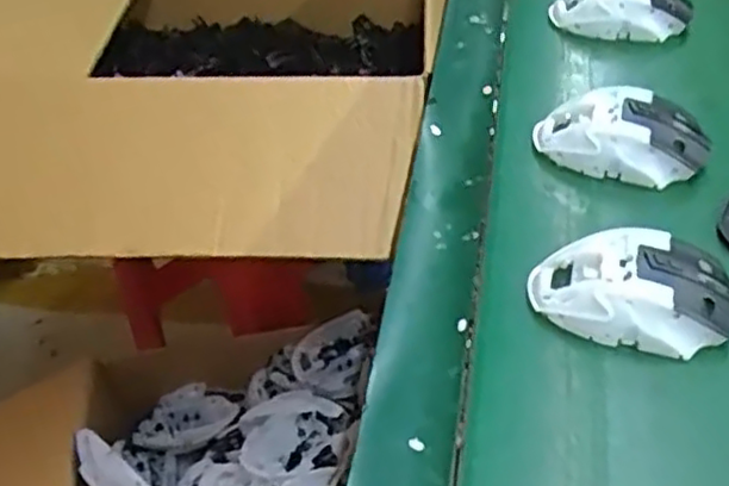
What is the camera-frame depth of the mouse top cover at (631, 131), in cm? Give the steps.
Edges: (535, 125), (708, 157)
True span across the view ≈ 12.2 cm
Apparent span = √((708 − 535)² + (157 − 125)²) = 176 px
Focal length ≈ 800 px
Depth = focal length × true span / apparent span = 800 × 12.2 / 176 = 55.5 cm
